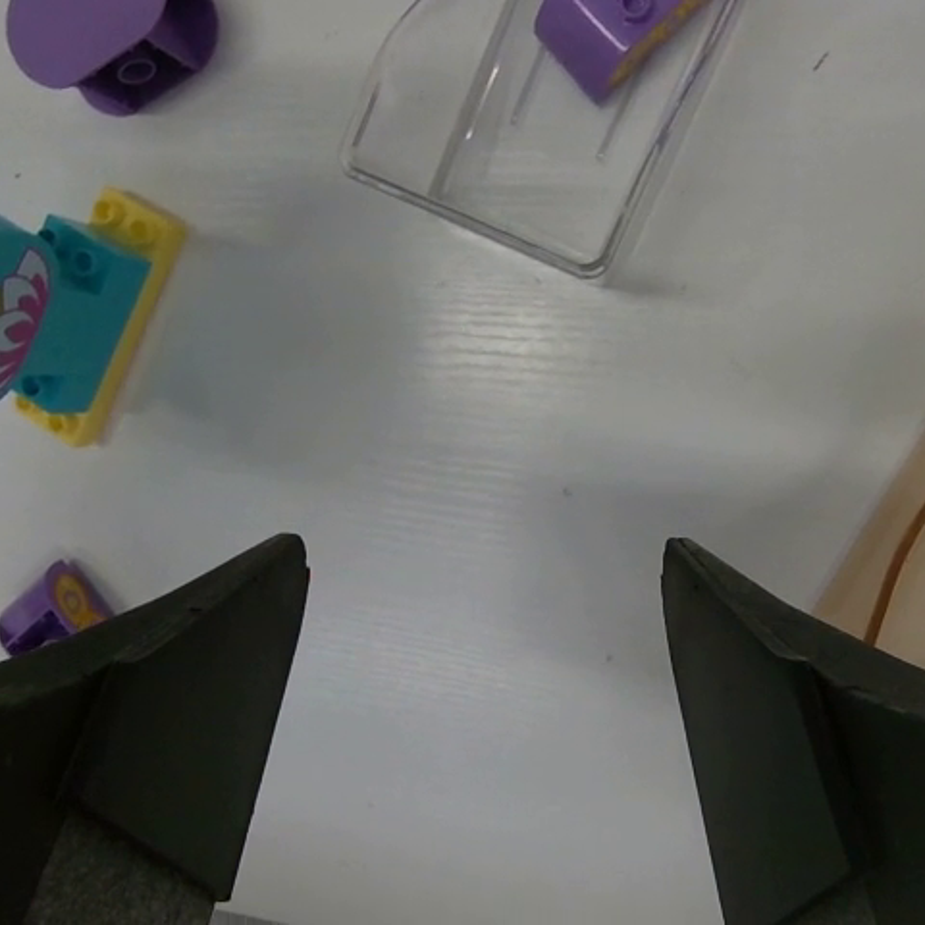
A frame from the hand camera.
**After flipping this image so top swaps with bottom, is the purple lego seen at [118, 49] on the right or left?**
Left.

**Would a gripper nudging the purple lego seen at [118, 49] straight to the image's closest side edge push it right or left?**
Left.

